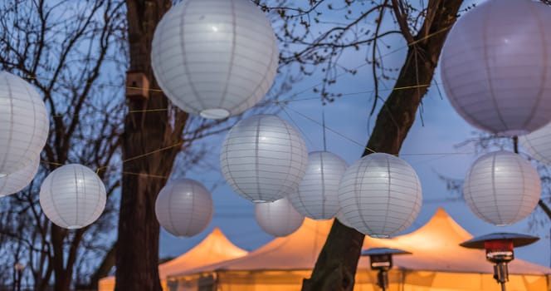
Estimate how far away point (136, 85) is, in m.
6.61
